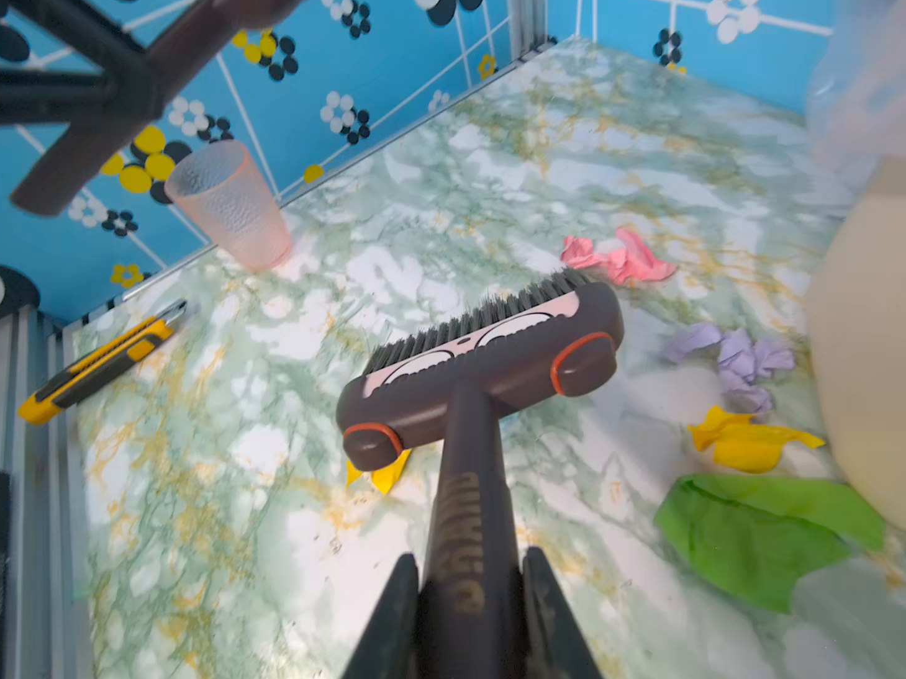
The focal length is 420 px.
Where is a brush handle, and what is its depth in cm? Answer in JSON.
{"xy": [472, 601], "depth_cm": 7.8}
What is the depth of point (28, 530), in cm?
31.6
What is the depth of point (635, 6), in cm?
49.0
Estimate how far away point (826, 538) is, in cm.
21.9
